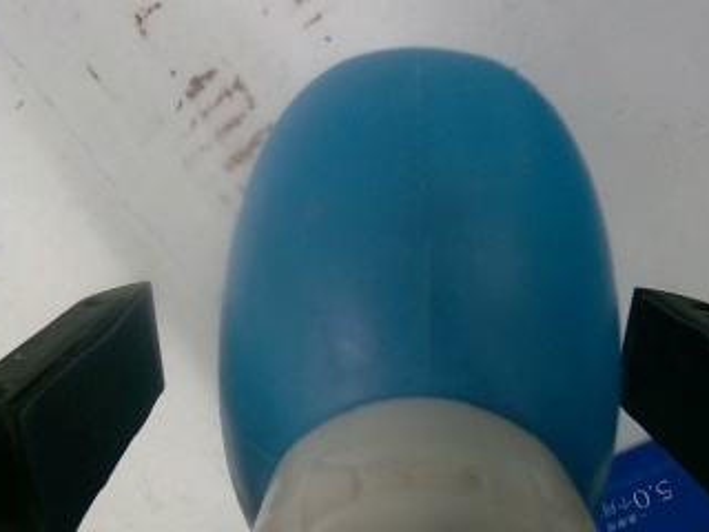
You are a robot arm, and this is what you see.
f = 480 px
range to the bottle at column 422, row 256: 7 cm.
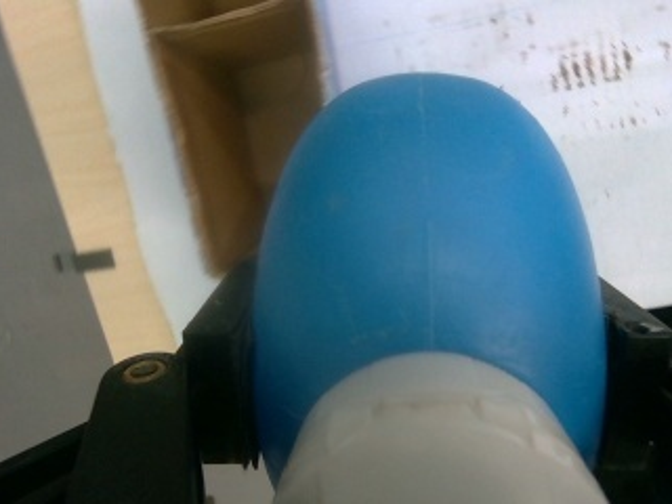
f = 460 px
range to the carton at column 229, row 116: 39 cm.
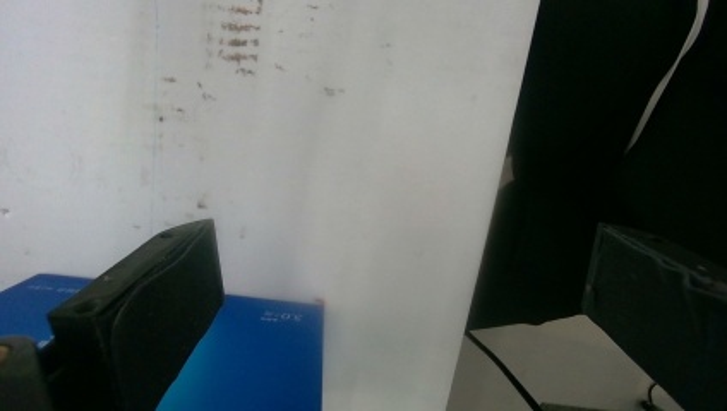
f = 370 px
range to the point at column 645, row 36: 35 cm.
